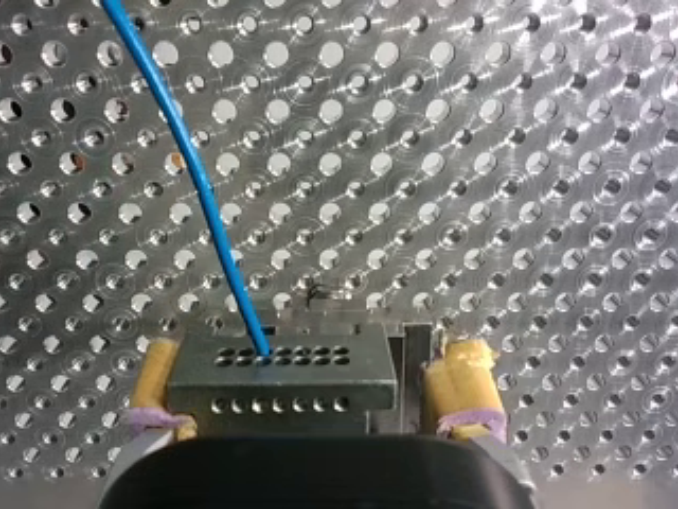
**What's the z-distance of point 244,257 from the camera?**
Roughly 27.3 centimetres

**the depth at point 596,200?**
Roughly 27.7 centimetres

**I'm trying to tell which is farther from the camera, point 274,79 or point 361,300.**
Point 361,300

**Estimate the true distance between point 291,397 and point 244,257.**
Roughly 14.9 centimetres

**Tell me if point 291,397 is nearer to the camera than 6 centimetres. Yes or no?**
No

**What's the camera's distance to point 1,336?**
Roughly 27.8 centimetres

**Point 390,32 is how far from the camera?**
Roughly 24.3 centimetres

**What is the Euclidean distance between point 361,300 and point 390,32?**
Roughly 11.2 centimetres

